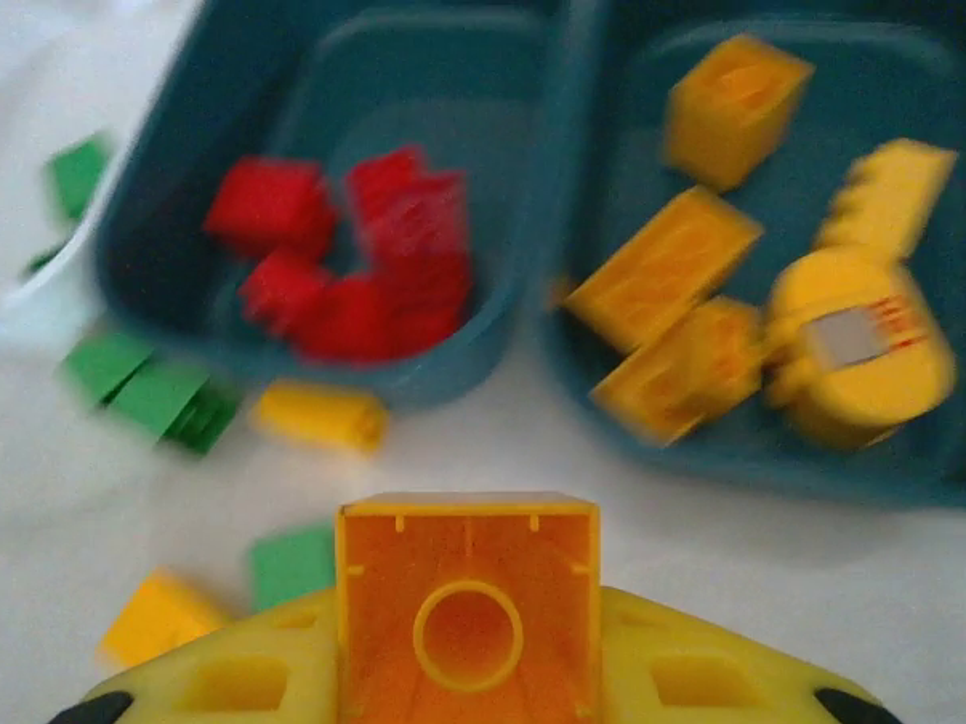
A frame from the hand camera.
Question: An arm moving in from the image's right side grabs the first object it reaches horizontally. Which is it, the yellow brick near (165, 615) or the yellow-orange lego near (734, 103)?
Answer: the yellow-orange lego

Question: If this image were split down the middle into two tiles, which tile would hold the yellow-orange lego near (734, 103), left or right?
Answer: right

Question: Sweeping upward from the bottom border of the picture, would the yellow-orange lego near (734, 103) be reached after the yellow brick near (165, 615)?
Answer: yes

